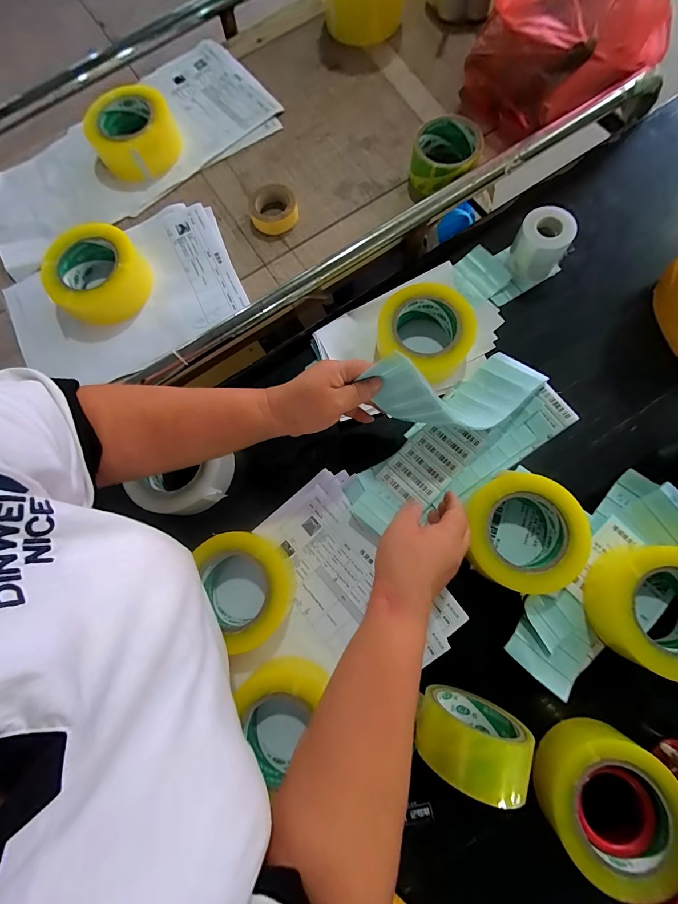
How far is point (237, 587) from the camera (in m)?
0.396
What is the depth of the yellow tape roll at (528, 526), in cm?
40.6
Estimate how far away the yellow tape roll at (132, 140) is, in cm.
55.5
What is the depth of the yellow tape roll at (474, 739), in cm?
35.0
